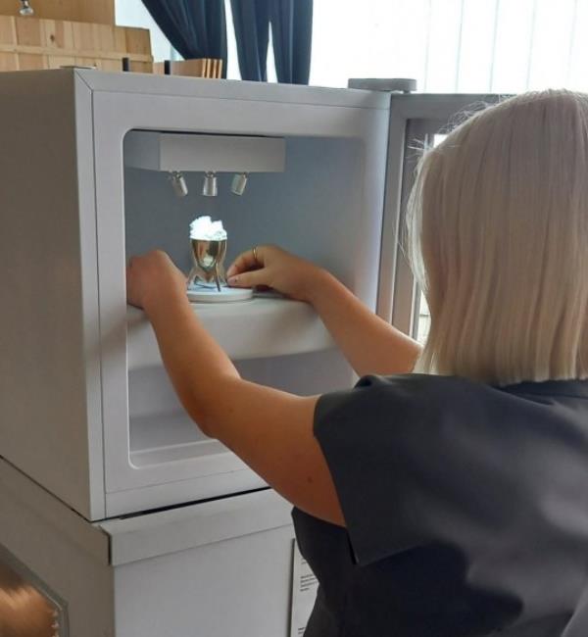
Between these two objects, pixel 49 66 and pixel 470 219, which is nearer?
pixel 470 219

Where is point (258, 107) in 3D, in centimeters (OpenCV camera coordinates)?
(-4, -25, 98)

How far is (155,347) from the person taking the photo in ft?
3.35

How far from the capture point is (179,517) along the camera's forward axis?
1.01 m

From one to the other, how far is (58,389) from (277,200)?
1.51 ft

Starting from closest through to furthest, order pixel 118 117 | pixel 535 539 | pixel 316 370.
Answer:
pixel 535 539, pixel 118 117, pixel 316 370

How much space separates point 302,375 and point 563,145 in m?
0.66

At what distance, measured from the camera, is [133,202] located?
1.22 metres

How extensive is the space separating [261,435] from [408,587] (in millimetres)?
193

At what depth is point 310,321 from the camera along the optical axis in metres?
1.13

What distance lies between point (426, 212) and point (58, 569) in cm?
66

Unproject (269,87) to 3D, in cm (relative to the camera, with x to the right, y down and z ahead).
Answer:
(-3, -27, 99)

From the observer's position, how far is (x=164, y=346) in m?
0.94

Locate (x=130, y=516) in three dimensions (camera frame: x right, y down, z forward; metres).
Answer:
(-0.19, 0.24, 1.01)

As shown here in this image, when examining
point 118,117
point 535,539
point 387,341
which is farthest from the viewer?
point 387,341

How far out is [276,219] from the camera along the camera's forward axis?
1.29 m

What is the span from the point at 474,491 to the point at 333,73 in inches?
59.3

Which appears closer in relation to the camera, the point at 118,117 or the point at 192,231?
the point at 118,117

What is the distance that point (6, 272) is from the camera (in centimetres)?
108

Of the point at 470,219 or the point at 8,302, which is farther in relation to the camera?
the point at 8,302

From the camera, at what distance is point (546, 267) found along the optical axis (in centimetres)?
73

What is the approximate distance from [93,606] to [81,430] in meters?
0.23

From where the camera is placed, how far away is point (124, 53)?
1.38m
